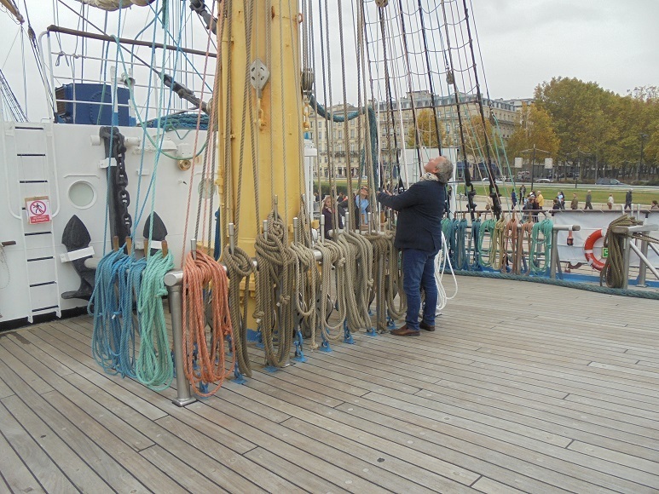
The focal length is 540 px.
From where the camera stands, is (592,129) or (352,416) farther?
(592,129)

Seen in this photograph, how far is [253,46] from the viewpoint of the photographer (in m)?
3.91

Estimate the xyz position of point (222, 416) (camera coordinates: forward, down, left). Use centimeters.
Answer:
(289, 92, 58)

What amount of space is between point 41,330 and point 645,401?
4.76 meters

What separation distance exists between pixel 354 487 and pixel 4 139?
4.35m

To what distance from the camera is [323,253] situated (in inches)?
150

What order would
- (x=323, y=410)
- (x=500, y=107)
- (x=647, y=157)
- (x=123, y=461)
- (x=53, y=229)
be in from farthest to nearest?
1. (x=500, y=107)
2. (x=647, y=157)
3. (x=53, y=229)
4. (x=323, y=410)
5. (x=123, y=461)

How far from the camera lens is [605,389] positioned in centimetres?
320

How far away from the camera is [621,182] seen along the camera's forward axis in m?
56.2

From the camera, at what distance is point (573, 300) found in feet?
19.0

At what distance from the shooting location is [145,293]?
3080 mm

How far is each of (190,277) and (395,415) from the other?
1.35 m

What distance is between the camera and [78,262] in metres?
5.23

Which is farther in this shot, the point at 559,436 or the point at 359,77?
the point at 359,77

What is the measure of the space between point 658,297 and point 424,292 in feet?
9.86

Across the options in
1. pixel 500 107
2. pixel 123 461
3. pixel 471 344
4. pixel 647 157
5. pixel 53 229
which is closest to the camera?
pixel 123 461

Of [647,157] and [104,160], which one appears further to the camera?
[647,157]

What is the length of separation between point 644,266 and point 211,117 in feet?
18.3

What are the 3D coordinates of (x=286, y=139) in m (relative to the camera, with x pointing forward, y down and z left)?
(4.02, -0.81, 0.33)

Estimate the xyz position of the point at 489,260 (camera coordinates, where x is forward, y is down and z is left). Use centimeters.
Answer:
(759, 19, -227)

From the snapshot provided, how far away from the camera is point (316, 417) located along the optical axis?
286 centimetres

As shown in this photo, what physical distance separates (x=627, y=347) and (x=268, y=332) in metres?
2.72

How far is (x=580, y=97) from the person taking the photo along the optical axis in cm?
4956
